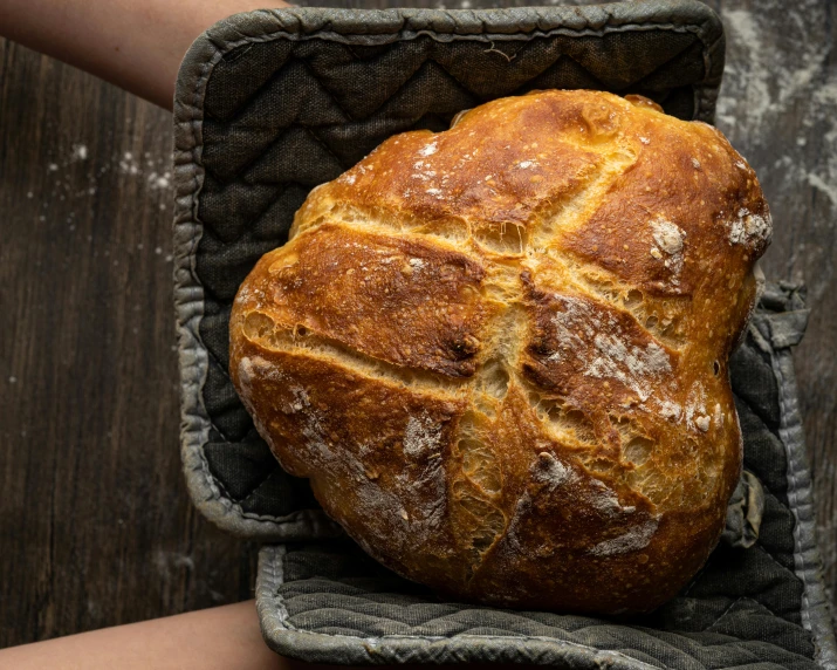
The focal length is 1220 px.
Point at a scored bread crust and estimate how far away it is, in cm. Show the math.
Pixel: (516, 348)
Edge pixels: (343, 526), (727, 142)
Size in pixels = √((727 − 343)² + (526 − 142)²) = 543 px
True size ≈ 23.0 cm
Depth = focal length × true size ÷ size in pixels = 1220 × 23.0 ÷ 543 = 51.7 cm
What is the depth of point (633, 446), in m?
0.511
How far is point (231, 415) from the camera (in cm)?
60.0
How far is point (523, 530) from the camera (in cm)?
51.6
